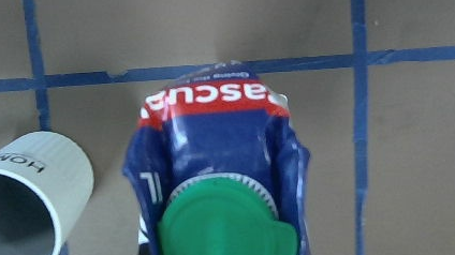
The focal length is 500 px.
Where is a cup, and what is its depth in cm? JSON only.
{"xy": [1, 214], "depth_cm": 38.6}
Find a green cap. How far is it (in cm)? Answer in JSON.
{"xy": [228, 252], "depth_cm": 12.5}
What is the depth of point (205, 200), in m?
0.127
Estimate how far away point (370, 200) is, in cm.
38.9
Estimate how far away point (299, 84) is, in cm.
37.6
